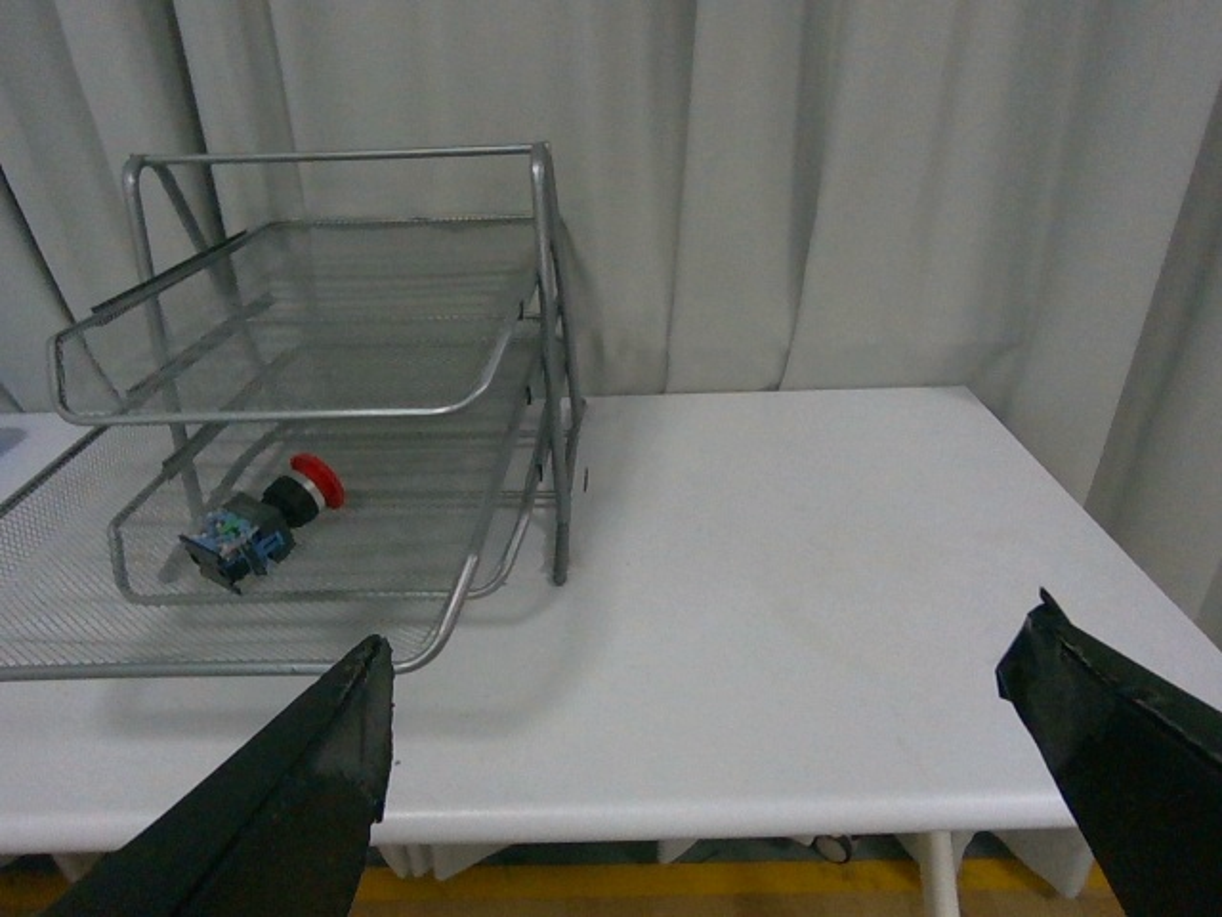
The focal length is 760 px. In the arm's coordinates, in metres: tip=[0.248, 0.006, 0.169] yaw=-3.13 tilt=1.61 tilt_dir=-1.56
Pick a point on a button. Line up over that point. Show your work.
Button: pixel (258, 520)
Going straight down, the gripper lands: below the image
Offset right in the image ≈ -0.201 m
Offset up in the image ≈ 0.263 m
Image right, in the arm's axes = (cos(yaw), sin(yaw)) = (cos(-3.13), sin(-3.13)) = (-1.000, -0.012)
Image up, in the arm's axes = (-sin(yaw), cos(yaw)) = (0.012, -1.000)
Move = offset right × image right + offset up × image up = -0.201 × (-1.000, -0.012) + 0.263 × (0.012, -1.000) = (0.204, -0.261) m
New position = tip + move = (0.248, 0.006) + (0.204, -0.261) = (0.452, -0.255) m
Length of the move = √(0.204² + (-0.261)²) = 0.331 m
Already lined up (within 0.02 m)? 0.331 ≥ 0.02, so no
